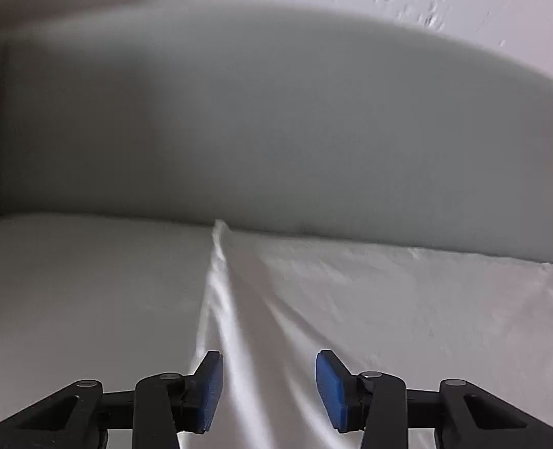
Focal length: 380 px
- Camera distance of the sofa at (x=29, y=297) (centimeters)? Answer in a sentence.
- It's 32.7 cm away.
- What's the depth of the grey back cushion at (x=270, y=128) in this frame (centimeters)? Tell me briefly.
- Somewhere near 44.9 cm.
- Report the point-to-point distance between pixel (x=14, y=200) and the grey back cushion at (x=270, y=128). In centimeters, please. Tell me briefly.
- 40.5 cm or so.
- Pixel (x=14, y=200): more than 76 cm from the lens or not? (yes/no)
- No.
